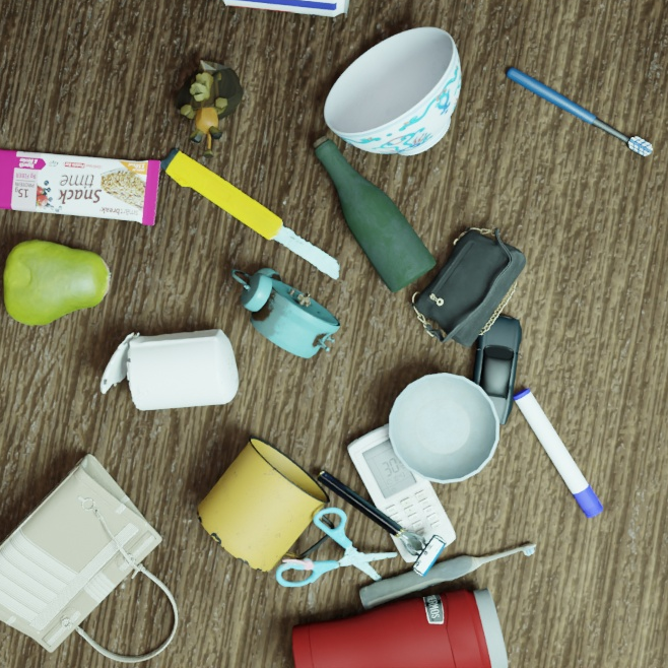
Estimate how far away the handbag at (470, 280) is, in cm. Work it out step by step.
Opposite edges: (503, 240), (432, 335)
Real size parallel to the image plane ≈ 11.9 cm
Size in the image = √((503 − 432)² + (335 − 240)²) = 119 px
Focal length ≈ 930 px
Distance = focal length × real size / size in the image = 930 × 11.9 / 119 = 93.0 cm
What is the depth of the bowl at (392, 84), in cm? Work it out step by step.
Opposite edges: (327, 94), (459, 94)
Real size parallel to the image plane ≈ 13.1 cm
Size in the image = 459 − 327 = 132 px
Distance = focal length × real size / size in the image = 930 × 13.1 / 132 = 92.3 cm
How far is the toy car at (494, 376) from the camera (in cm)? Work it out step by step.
Opposite edges: (517, 319), (501, 424)
Real size parallel to the image plane ≈ 10.8 cm
Size in the image = √((517 − 501)² + (424 − 319)²) = 106 px
Distance = focal length × real size / size in the image = 930 × 10.8 / 106 = 94.8 cm
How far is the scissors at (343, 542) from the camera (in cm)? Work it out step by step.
Opposite edges: (275, 579), (397, 554)
Real size parallel to the image plane ≈ 12.3 cm
Size in the image = √((397 − 275)² + (579 − 554)²) = 125 px
Distance = focal length × real size / size in the image = 930 × 12.3 / 125 = 91.5 cm
